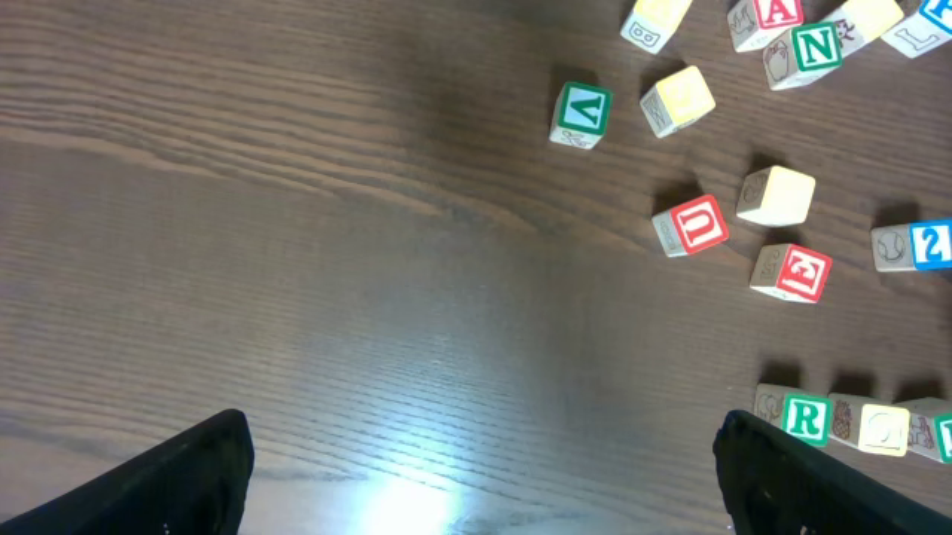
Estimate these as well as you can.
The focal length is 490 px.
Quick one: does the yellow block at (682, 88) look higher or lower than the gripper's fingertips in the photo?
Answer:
higher
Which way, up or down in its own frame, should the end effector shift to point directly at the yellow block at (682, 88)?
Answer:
up
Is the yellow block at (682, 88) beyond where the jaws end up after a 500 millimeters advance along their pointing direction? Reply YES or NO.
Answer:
NO
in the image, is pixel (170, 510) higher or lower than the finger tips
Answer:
lower
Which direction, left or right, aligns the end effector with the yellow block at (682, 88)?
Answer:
right
